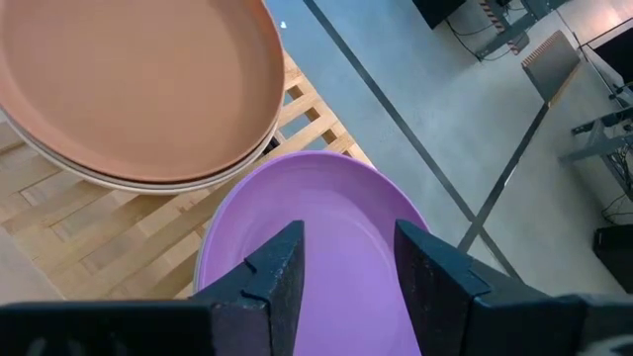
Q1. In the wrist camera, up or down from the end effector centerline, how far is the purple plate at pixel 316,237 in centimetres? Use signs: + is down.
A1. 7

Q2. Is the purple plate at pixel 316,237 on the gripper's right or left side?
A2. left

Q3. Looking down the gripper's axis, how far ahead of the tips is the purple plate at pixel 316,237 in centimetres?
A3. 11

